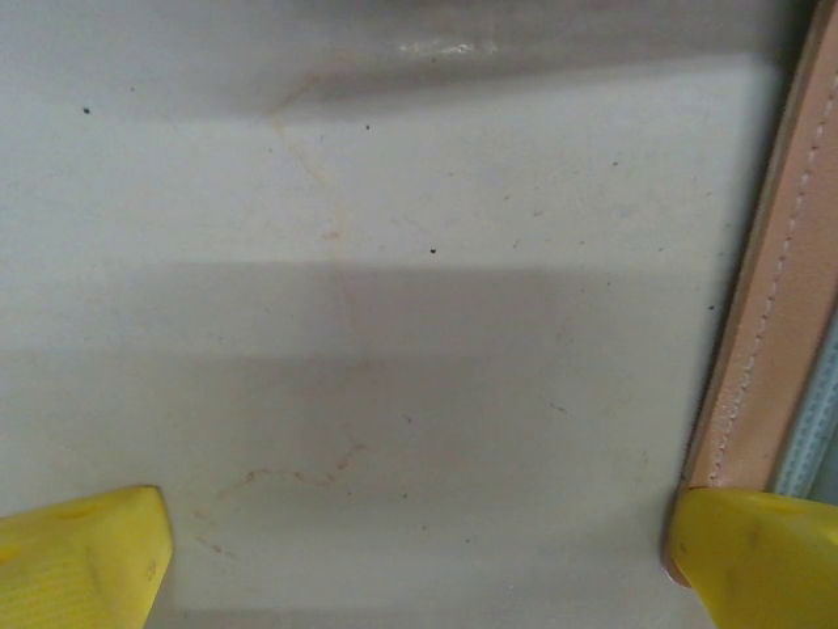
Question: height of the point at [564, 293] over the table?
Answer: 0.000 m.

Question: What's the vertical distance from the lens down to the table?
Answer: 0.065 m.

